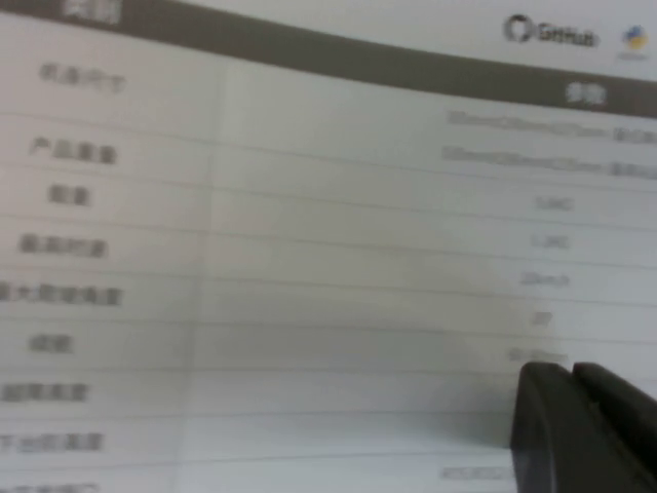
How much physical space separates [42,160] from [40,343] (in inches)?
1.38

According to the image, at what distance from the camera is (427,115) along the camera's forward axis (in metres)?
0.147

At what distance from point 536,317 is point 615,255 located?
26 mm

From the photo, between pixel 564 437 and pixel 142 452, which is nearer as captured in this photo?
pixel 564 437

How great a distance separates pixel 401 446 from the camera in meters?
0.141

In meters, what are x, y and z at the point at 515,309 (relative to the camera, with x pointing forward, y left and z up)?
(0.148, -0.046, -0.013)

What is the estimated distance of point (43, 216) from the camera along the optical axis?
12.0cm

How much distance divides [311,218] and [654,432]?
7.3 cm

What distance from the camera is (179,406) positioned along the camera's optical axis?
123 millimetres

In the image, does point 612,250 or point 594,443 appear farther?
point 612,250

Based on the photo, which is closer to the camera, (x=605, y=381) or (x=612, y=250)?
(x=605, y=381)

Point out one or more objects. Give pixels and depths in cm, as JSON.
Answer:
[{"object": "book", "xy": [309, 258], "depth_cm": 12.8}]

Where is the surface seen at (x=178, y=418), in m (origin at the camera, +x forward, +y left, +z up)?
(0.123, 0.029, -0.032)

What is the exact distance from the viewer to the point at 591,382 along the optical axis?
4.01 inches

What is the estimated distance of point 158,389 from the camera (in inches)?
4.79

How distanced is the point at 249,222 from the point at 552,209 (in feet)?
0.245

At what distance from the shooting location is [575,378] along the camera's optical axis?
0.104 metres

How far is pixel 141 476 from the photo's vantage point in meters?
0.123
